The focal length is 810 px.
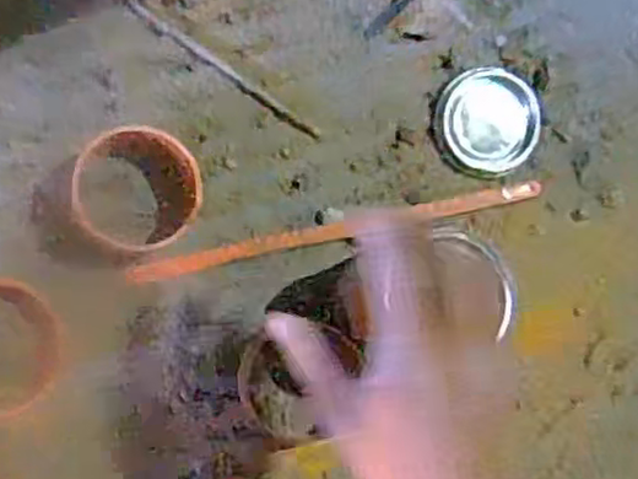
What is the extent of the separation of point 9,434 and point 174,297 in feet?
0.484

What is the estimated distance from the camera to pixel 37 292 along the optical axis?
1.763ft

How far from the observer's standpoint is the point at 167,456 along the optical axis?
1.814ft

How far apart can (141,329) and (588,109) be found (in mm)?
374

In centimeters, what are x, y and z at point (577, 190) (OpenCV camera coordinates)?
(19.1, -3.6, 64.3)

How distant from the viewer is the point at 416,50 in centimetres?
62.1

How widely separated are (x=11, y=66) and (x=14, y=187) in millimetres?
84

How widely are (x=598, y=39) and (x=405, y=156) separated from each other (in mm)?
184

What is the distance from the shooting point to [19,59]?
550 mm

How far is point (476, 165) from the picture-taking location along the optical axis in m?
0.615

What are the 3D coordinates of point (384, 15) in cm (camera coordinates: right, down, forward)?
(4.5, -16.5, 61.7)

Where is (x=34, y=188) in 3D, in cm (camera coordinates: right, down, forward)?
(-19.9, -3.5, 54.8)

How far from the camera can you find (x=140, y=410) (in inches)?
21.77

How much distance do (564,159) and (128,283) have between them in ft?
1.120

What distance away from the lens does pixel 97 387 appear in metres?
0.550

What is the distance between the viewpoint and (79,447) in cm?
54.7

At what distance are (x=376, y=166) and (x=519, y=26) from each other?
0.517 ft

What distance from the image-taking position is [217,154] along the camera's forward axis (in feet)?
1.882
